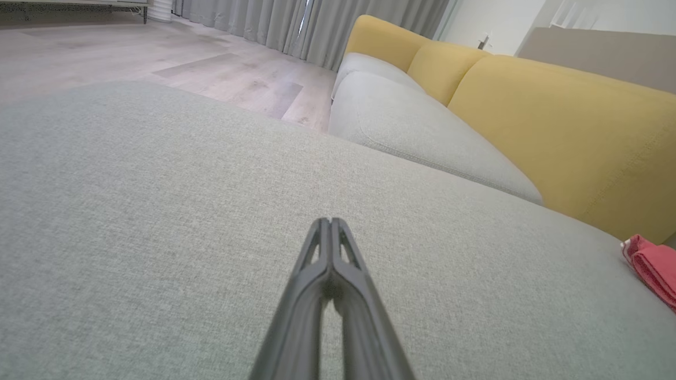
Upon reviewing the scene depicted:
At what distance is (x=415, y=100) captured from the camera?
111.7 cm

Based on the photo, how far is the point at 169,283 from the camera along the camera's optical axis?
15.8cm

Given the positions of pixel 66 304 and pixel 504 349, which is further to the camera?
pixel 504 349

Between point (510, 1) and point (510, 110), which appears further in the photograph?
point (510, 1)

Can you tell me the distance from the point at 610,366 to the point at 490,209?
208 millimetres

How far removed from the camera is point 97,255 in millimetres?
156

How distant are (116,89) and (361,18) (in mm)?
2665

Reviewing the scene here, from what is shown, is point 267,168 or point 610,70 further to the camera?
point 610,70

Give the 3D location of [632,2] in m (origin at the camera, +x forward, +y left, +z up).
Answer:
(1.326, -1.409, 0.904)

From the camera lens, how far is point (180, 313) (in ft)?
0.483

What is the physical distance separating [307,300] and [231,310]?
4.48 inches

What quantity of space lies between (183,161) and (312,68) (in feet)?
10.473

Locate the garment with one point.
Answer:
(667,276)

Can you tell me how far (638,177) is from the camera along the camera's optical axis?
24.85 inches

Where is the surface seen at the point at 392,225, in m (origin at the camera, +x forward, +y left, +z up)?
(0.274, -0.053, -0.035)

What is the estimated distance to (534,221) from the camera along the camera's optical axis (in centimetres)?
41.7

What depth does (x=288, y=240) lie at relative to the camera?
0.215m

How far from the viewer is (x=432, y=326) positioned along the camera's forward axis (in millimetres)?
196
